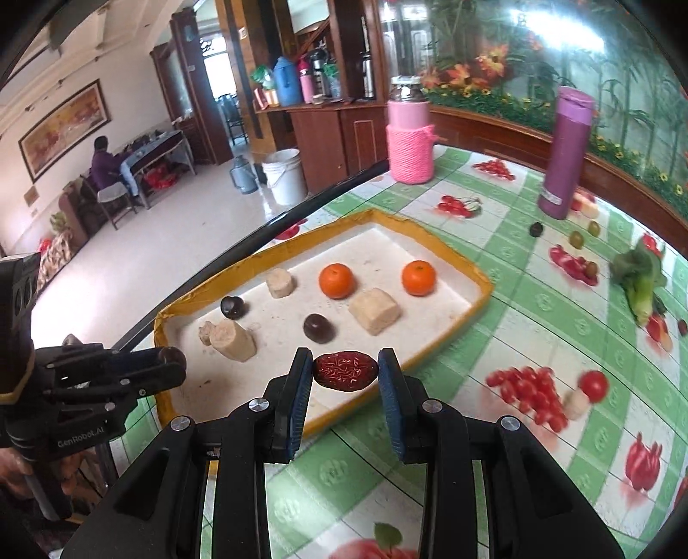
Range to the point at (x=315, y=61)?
~1.24 metres.

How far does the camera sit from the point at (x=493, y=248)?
~0.29 metres.

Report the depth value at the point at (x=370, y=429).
~0.18 metres.

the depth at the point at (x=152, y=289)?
~1.55 metres.

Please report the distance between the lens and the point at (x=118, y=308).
~1.48 metres.

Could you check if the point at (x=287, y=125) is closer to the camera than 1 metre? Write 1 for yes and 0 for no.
0

